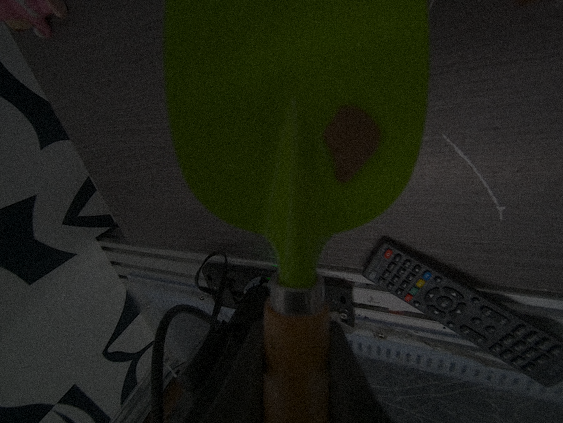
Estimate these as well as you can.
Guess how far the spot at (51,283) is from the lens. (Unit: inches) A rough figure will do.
14

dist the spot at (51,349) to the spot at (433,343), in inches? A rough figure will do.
20

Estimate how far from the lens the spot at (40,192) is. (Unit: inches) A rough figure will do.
13

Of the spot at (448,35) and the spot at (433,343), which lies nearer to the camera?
spot at (448,35)

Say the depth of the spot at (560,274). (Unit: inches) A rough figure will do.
7

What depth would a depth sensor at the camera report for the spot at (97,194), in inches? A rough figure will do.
15

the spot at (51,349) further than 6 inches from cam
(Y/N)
Y

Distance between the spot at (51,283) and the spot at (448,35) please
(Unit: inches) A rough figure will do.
20

